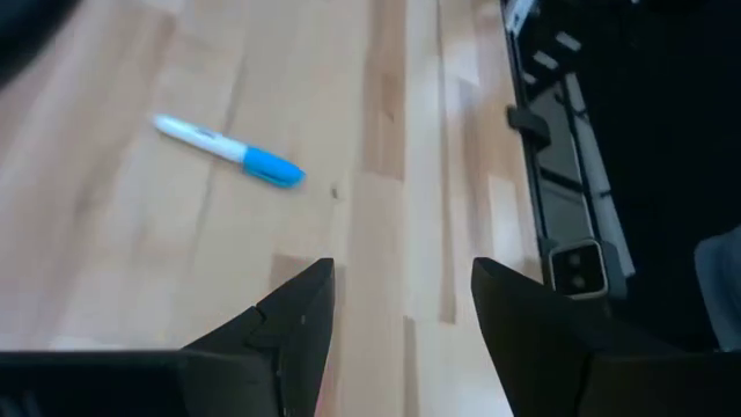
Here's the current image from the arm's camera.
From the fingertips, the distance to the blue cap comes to 14.6 cm.
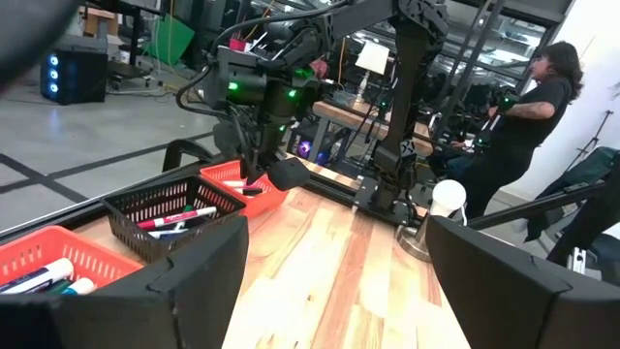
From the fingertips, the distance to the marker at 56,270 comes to 31.8 cm.
